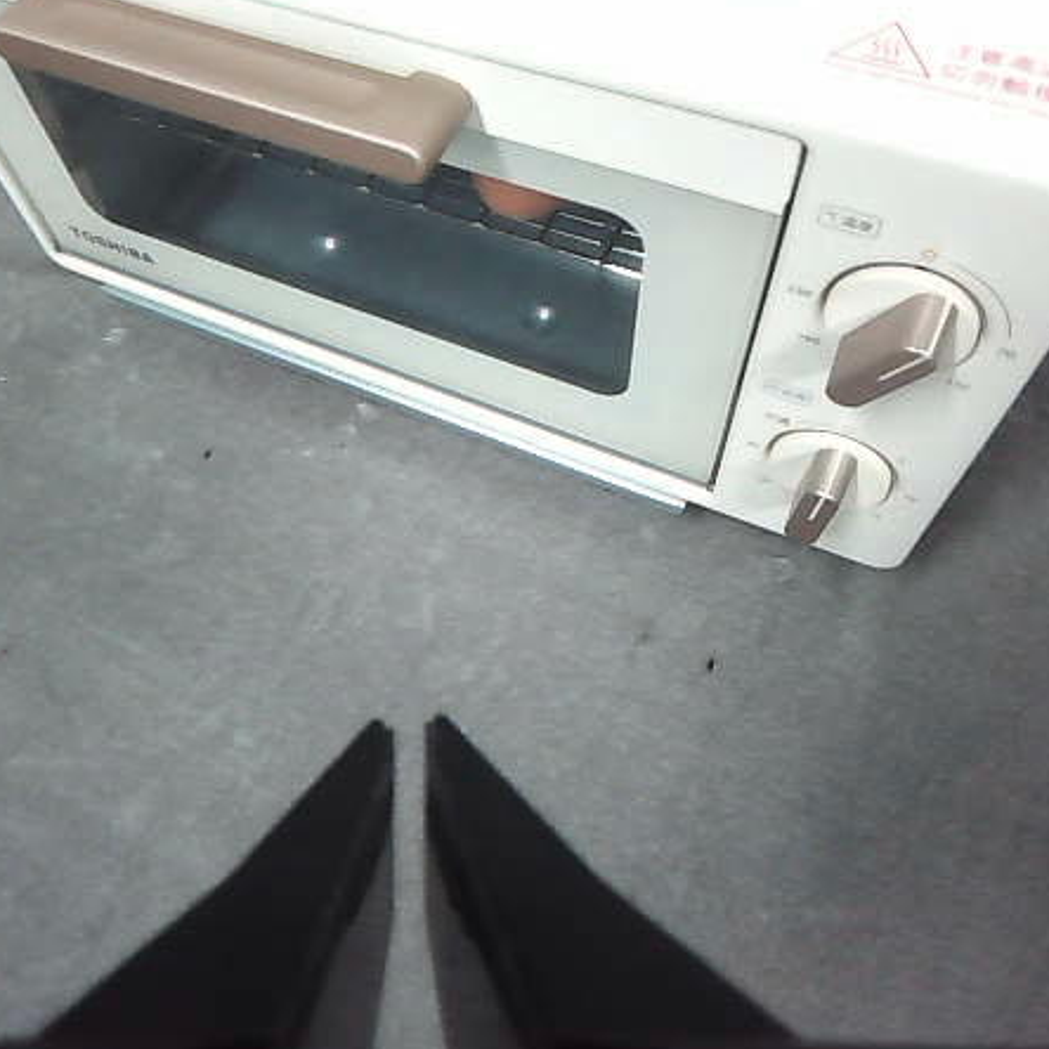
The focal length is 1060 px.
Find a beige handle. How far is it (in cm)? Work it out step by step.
Pixel: (388, 126)
Endpoints: (214, 123), (238, 34)
Size in pixels = sqrt((238 - 214)**2 + (123 - 34)**2) = 92 px
True size ~ 2.4 cm
Distance = focal length * true size / size in pixels = 1060 * 2.4 / 92 = 27.7 cm
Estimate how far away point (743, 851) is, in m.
0.347
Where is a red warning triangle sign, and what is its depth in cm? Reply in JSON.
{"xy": [887, 50], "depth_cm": 22.9}
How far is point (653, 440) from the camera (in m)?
0.362
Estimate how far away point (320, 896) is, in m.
0.082
